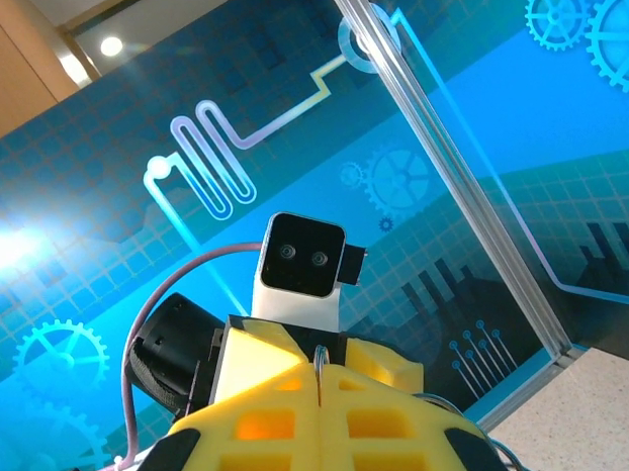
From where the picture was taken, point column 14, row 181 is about 67 cm away.
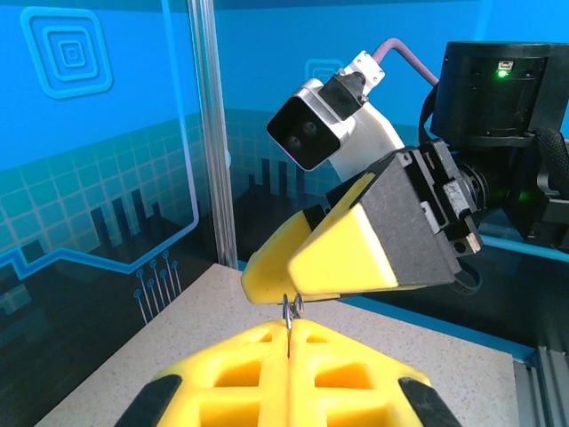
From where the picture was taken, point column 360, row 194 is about 14 cm away.
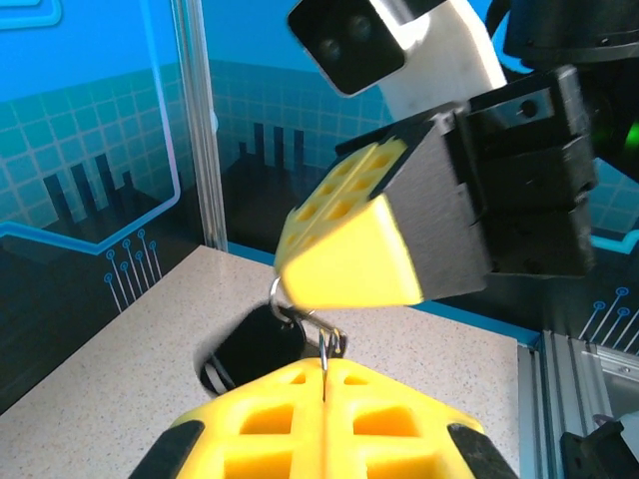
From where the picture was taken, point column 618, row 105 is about 18 cm away.
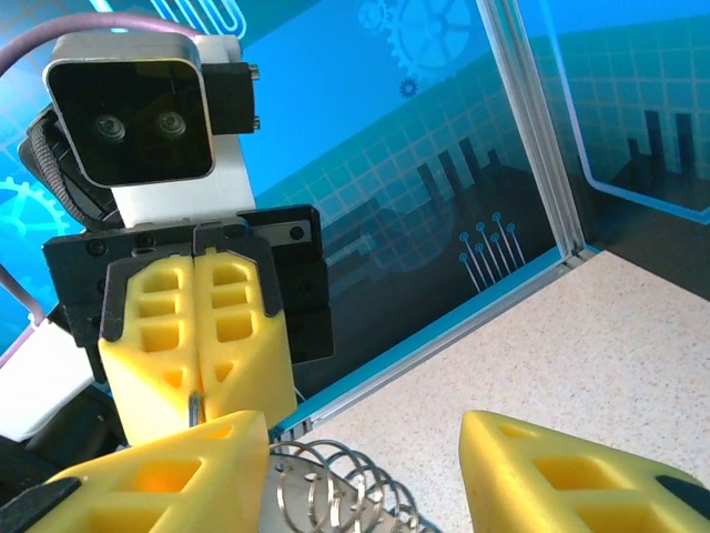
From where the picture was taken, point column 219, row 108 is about 15 cm away.
